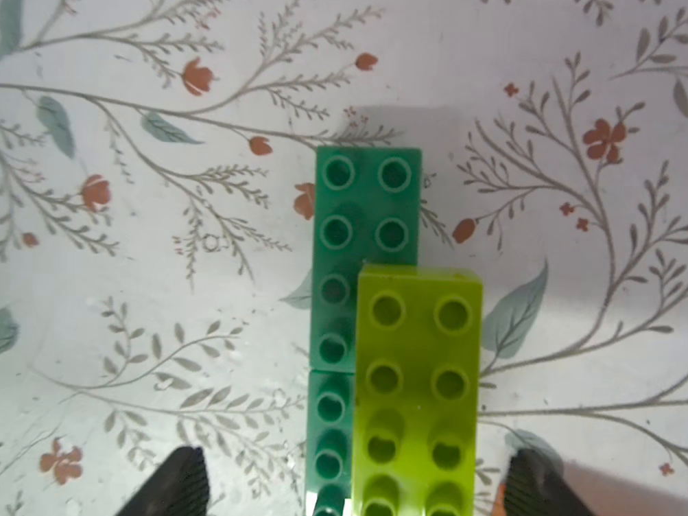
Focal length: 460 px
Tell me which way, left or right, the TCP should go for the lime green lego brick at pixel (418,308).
right
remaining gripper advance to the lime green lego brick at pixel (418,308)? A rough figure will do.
3 cm
